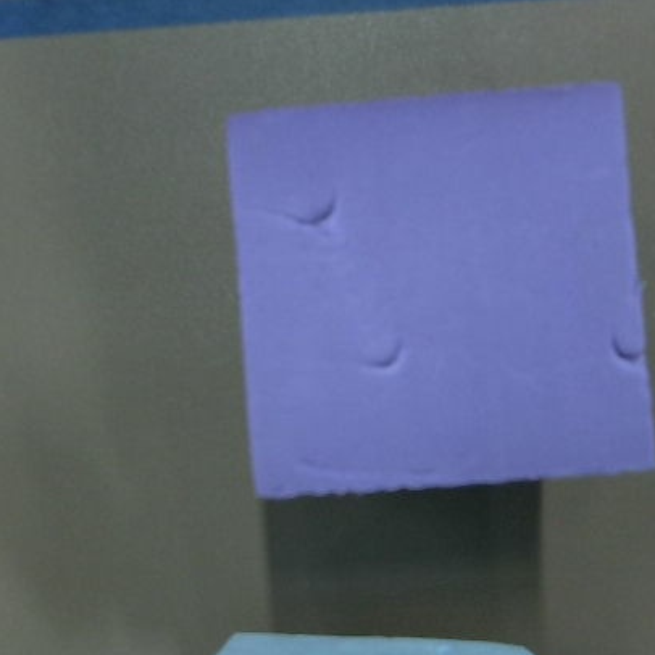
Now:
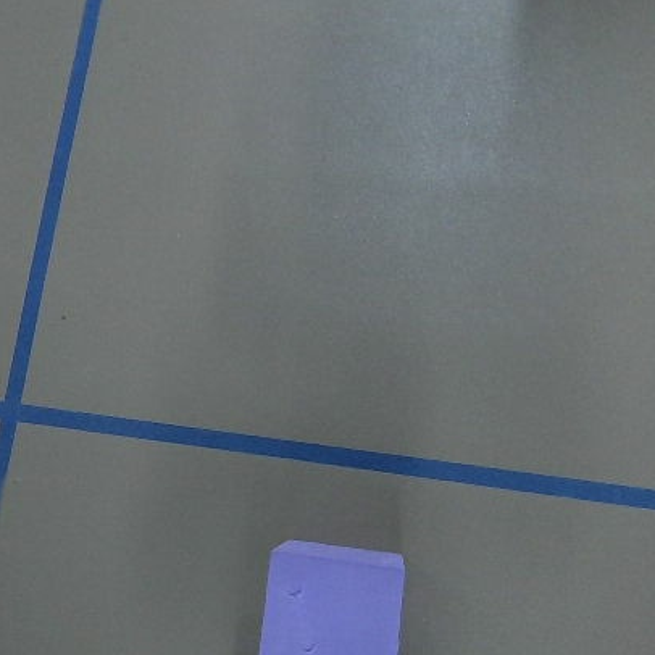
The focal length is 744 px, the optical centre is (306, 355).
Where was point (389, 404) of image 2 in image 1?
out of view
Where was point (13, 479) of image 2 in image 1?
out of view
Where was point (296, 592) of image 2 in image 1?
[320, 214]
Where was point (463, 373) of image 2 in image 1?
out of view
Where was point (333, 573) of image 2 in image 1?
[416, 138]
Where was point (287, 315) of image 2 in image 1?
out of view
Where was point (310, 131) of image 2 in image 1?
out of view
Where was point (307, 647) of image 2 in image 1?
[382, 355]
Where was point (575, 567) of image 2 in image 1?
out of view
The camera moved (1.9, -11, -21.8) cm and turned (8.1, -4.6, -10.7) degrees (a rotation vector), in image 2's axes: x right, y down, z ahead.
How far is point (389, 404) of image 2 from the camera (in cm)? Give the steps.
Match in image 1: out of view, so can't triangulate
Depth ≈ 40.2 cm
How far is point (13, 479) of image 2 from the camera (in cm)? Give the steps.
Match in image 1: out of view, so can't triangulate
Depth ≈ 41.6 cm
